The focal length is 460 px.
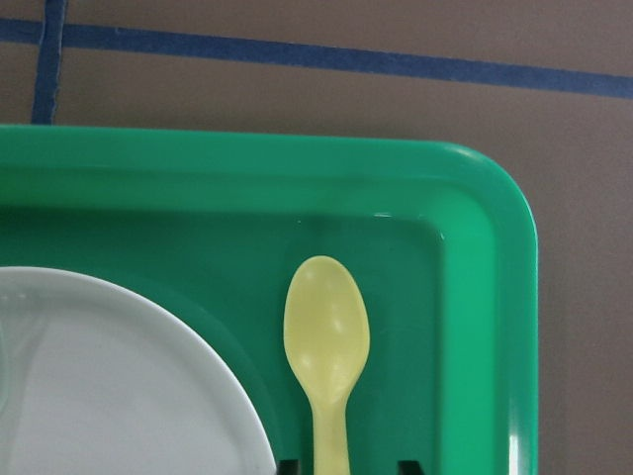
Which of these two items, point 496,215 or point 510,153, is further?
point 510,153

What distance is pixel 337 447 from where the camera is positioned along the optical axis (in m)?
0.181

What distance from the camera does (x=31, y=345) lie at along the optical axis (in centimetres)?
17.5

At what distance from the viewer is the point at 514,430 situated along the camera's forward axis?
16.5 centimetres

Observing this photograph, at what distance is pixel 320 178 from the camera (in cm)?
16.4

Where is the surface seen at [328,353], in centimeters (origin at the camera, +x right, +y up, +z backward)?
(0.5, -4.5, -18.0)

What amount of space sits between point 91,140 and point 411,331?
14.2cm

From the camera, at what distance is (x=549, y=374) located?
20.0 cm

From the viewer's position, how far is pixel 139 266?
0.188 metres

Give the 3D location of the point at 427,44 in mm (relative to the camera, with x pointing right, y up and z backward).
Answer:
(49, 86, -202)

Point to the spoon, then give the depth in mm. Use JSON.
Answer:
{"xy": [326, 336], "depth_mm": 181}

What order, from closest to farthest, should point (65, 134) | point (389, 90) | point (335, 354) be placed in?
point (65, 134), point (335, 354), point (389, 90)

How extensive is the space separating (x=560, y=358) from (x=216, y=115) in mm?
183

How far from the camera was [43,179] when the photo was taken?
0.550ft

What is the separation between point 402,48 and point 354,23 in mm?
24

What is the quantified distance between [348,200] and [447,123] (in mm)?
60

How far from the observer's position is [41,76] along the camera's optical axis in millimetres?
191
